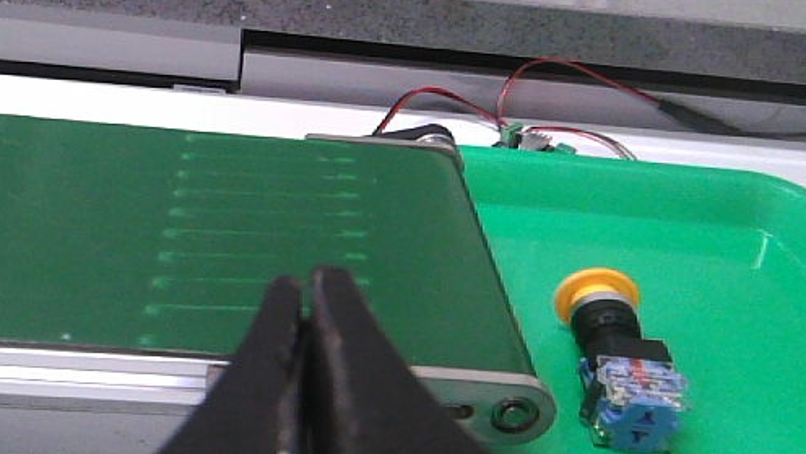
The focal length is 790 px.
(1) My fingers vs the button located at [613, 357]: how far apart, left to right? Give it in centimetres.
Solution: 12.4 right
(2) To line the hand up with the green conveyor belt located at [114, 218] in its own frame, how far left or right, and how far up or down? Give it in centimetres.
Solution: 7.7 left and 7.8 down
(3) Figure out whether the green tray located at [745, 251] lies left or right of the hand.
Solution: right
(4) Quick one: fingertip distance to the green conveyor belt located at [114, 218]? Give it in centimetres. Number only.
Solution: 21.6
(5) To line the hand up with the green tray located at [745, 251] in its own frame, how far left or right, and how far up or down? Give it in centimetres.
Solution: 24.8 right and 15.9 down
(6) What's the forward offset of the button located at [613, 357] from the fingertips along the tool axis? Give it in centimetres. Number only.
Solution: 17.1
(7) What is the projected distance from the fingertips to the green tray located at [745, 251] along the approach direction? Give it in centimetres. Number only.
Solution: 29.6
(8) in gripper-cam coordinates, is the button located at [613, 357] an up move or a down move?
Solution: down
